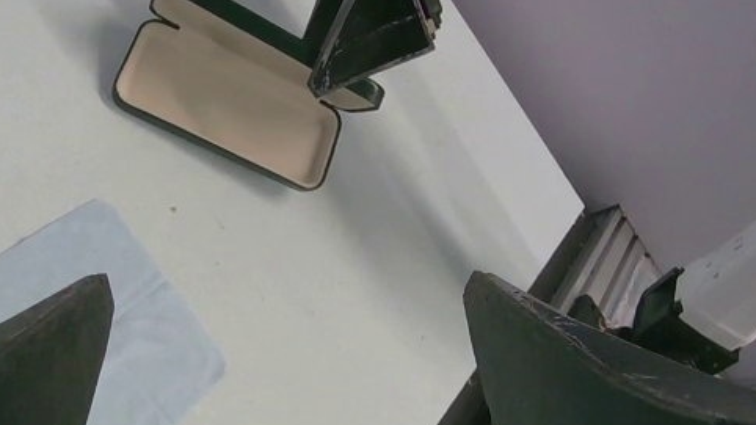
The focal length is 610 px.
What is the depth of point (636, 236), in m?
0.82
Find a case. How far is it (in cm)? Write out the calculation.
Position in the image: (212, 72)
Edges: (151, 8), (372, 109)
Size in pixels = sqrt((372 - 151)^2 + (109 - 8)^2) = 243 px
Real size ≈ 17.2 cm
Distance = focal length * real size / size in pixels = 610 * 17.2 / 243 = 43.2 cm
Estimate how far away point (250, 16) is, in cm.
38.8
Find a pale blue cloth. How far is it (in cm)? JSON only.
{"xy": [163, 363], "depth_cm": 36.2}
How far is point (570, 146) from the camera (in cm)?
82.8
